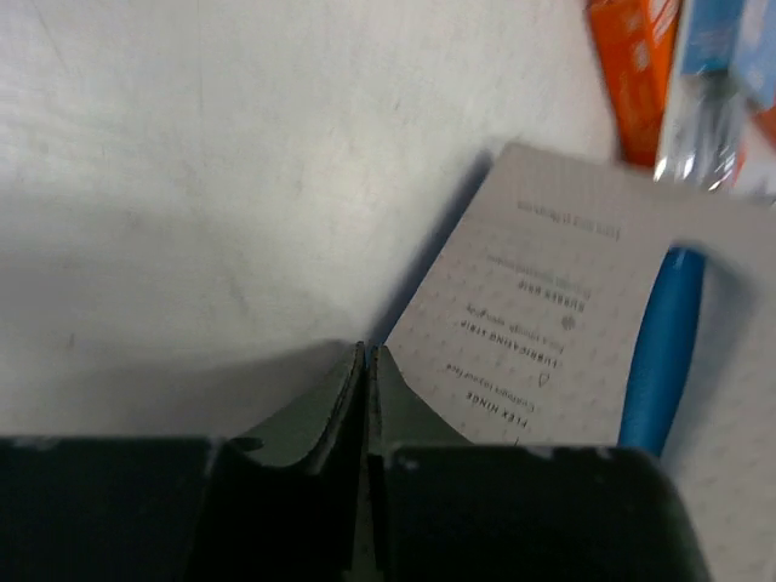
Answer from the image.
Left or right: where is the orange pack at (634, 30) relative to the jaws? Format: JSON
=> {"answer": "right"}
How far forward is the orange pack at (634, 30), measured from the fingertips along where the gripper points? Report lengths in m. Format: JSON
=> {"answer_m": 0.150}
